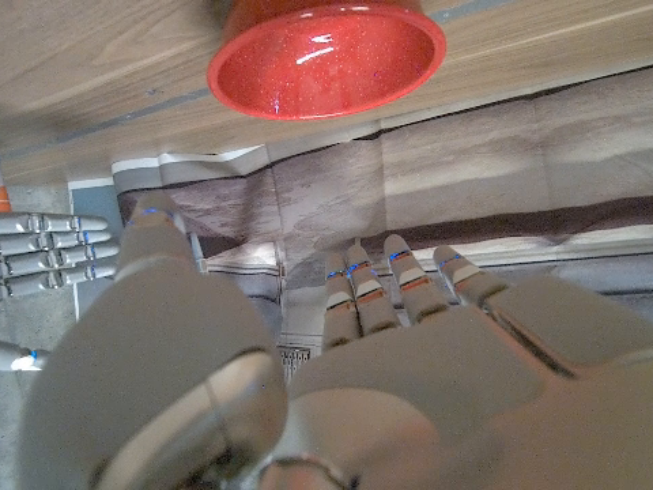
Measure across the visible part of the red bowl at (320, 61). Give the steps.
True size ≈ 14.7 cm
Opposite edges: (209, 64), (442, 58)
Size in the image = sqrt((442 - 209)^2 + (64 - 58)^2) = 233 px
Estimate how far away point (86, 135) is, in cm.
42.7
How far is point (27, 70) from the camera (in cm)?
25.6
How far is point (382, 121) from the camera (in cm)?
52.2
